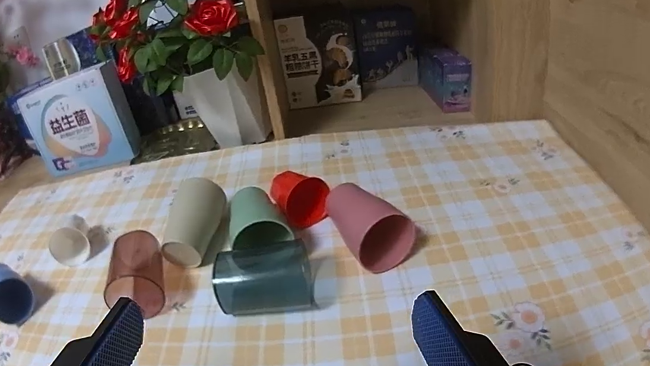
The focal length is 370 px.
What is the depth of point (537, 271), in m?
0.331
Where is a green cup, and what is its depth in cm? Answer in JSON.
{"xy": [258, 224], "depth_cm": 42.0}
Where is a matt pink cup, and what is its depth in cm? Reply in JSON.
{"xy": [351, 211], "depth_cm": 39.0}
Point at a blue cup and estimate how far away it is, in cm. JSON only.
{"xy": [11, 297], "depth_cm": 42.2}
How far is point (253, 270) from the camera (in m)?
0.345
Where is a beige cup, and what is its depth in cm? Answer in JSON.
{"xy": [196, 214], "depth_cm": 44.9}
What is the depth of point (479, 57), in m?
0.601
